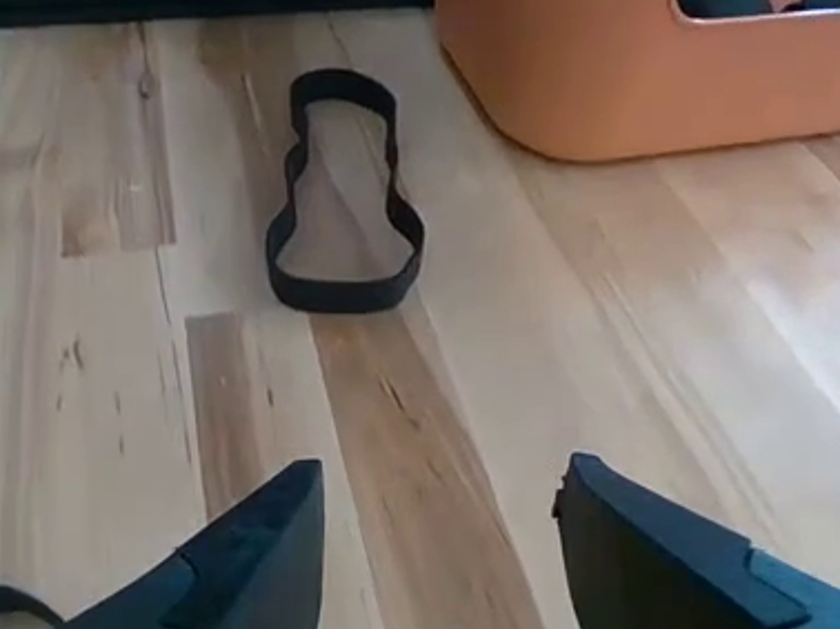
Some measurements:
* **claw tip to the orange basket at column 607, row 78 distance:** 24.0 cm
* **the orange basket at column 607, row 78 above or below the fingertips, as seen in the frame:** above
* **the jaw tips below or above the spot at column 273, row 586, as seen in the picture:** above
